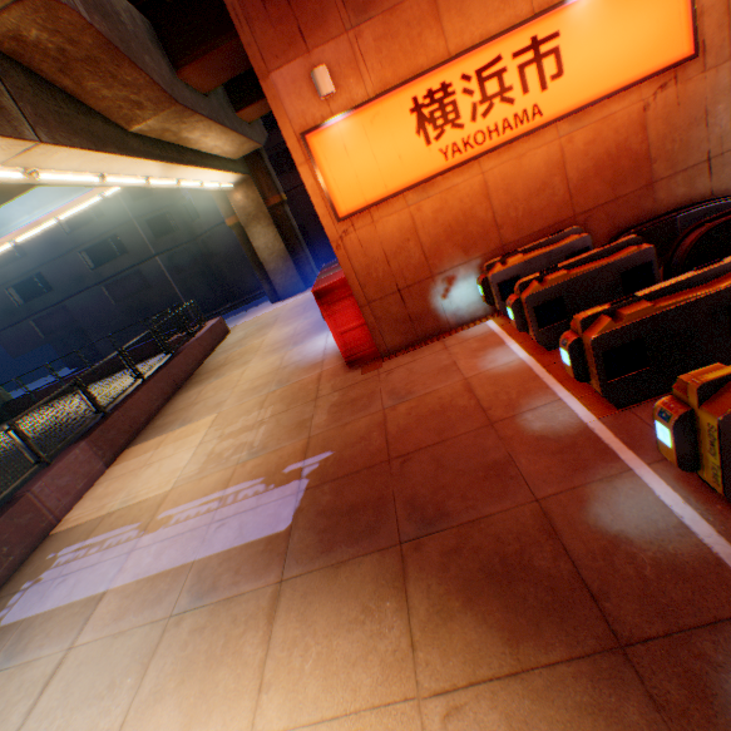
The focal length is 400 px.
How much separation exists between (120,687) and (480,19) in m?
10.7

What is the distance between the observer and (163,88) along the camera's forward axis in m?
8.75

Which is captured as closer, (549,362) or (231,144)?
(549,362)

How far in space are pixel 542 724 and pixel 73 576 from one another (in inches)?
282

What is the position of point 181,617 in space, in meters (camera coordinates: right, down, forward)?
(-2.22, 3.03, 4.74)

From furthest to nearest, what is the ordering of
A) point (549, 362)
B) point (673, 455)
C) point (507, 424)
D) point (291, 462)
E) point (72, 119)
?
point (72, 119) > point (291, 462) > point (549, 362) > point (507, 424) > point (673, 455)

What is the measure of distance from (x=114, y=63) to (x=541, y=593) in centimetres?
1068

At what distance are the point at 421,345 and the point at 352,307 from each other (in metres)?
1.76

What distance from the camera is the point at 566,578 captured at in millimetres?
3409

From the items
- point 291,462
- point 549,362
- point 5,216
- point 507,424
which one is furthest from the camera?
point 5,216

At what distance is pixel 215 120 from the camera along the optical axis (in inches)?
463

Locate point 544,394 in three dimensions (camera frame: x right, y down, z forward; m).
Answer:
(2.53, 0.41, 5.72)

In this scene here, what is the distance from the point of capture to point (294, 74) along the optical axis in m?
7.13

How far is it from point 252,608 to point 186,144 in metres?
13.3

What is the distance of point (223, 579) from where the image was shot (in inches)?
197

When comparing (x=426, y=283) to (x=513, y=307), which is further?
(x=426, y=283)

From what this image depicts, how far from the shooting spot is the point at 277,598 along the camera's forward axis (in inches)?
174

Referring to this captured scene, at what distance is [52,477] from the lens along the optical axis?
343 inches

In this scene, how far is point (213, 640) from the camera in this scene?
14.0 ft

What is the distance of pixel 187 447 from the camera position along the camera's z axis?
9350 mm

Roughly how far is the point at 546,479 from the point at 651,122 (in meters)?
7.34

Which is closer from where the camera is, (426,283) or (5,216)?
(426,283)

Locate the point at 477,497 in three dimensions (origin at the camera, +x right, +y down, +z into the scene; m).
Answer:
(1.26, 1.50, 4.56)
